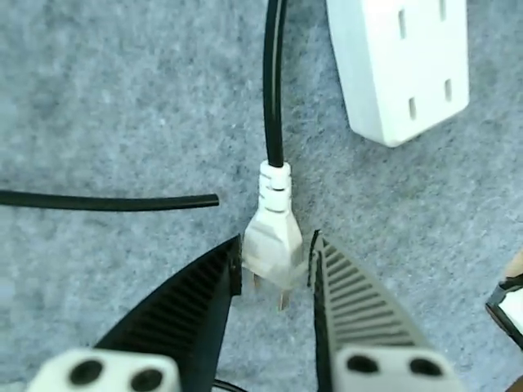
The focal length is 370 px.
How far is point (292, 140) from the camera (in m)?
0.12
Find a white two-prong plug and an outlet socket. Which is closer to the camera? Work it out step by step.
White two-prong plug: pixel (274, 243), depth ≈ 11.6 cm
Outlet socket: pixel (401, 60), depth ≈ 9.2 cm
Comparison: 9.2 < 11.6
Closer to the camera: outlet socket
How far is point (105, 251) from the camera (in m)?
0.12
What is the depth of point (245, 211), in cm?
12.4
